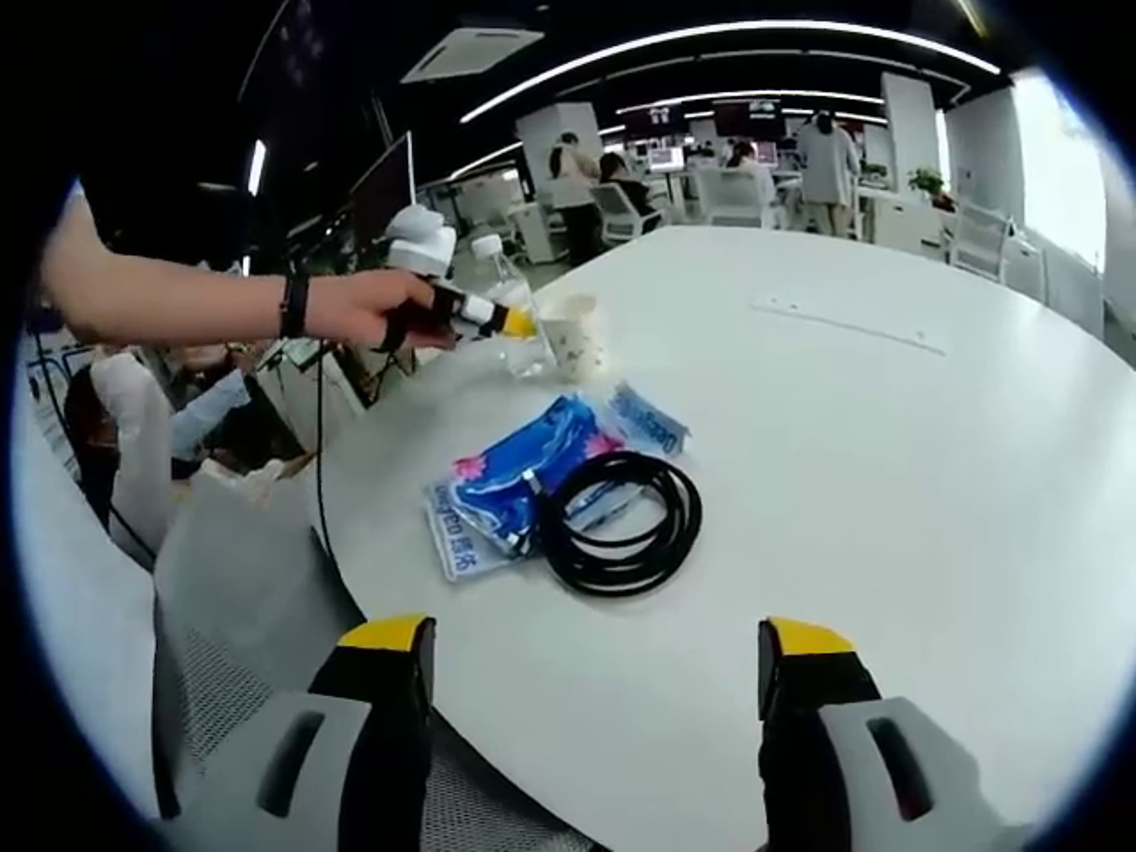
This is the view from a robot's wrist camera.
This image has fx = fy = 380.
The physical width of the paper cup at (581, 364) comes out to 5.8 centimetres.
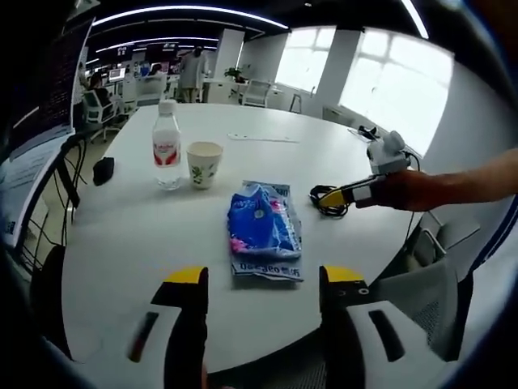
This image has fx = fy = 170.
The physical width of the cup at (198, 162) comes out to 5.7 centimetres.
